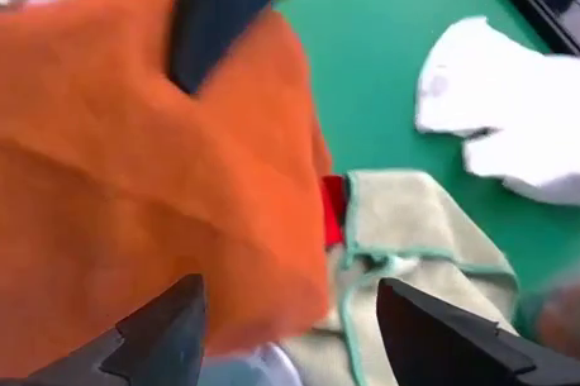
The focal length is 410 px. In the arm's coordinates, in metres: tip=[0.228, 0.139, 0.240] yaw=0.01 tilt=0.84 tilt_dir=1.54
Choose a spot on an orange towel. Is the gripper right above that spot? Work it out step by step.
Orange towel: pixel (74, 194)
Going straight down, the gripper lands at: (267, 355)
Offset right in the image ≈ -0.061 m
Offset up in the image ≈ 0.026 m
Image right, in the arm's axes = (cos(yaw), sin(yaw)) = (cos(0.01), sin(0.01)) = (1.000, 0.010)
Image up, in the arm's axes = (-sin(yaw), cos(yaw)) = (-0.010, 1.000)
Move = offset right × image right + offset up × image up = -0.061 × (1.000, 0.010) + 0.026 × (-0.010, 1.000) = (-0.061, 0.025) m
Goal = tip + move = (0.228, 0.139) + (-0.061, 0.025) = (0.167, 0.164) m
Distance to move = √((-0.061)² + 0.025²) = 0.066 m
Lined up (within 0.02 m)? 0.066 ≥ 0.02, so no
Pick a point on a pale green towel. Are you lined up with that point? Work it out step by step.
Pale green towel: pixel (417, 246)
Going straight down, the gripper lands at: (267, 355)
Offset right in the image ≈ 0.125 m
Offset up in the image ≈ 0.098 m
Image right, in the arm's axes = (cos(yaw), sin(yaw)) = (cos(0.01), sin(0.01)) = (1.000, 0.010)
Image up, in the arm's axes = (-sin(yaw), cos(yaw)) = (-0.010, 1.000)
Move = offset right × image right + offset up × image up = 0.125 × (1.000, 0.010) + 0.098 × (-0.010, 1.000) = (0.124, 0.099) m
Goal = tip + move = (0.228, 0.139) + (0.124, 0.099) = (0.352, 0.238) m
Distance to move = √(0.124² + 0.099²) = 0.159 m
Lined up (within 0.02 m)? 0.159 ≥ 0.02, so no
